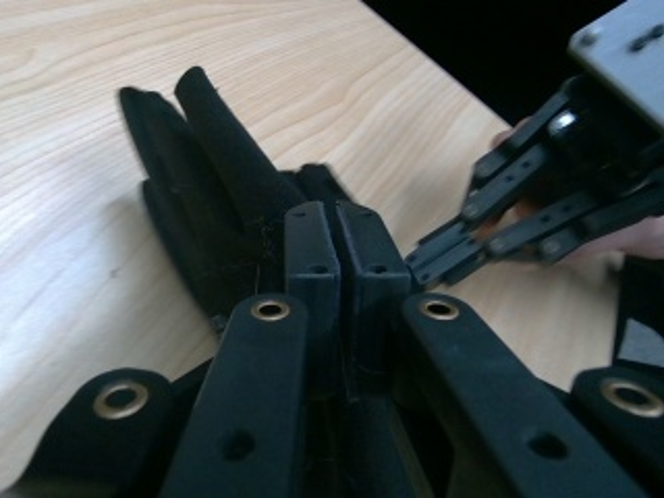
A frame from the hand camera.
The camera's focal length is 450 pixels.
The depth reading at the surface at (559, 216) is 0.209 m.
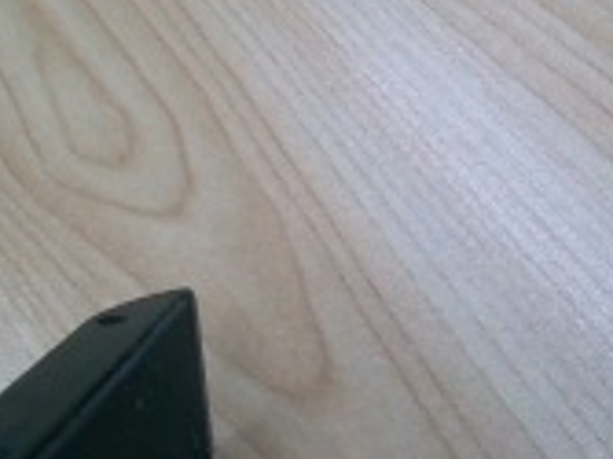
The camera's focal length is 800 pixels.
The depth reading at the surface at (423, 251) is 0.113 m.
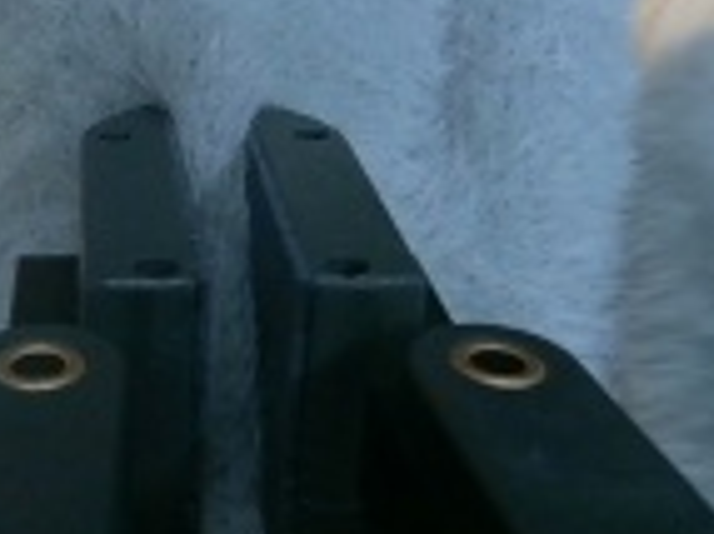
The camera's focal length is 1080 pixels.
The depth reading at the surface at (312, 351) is 0.083 m.
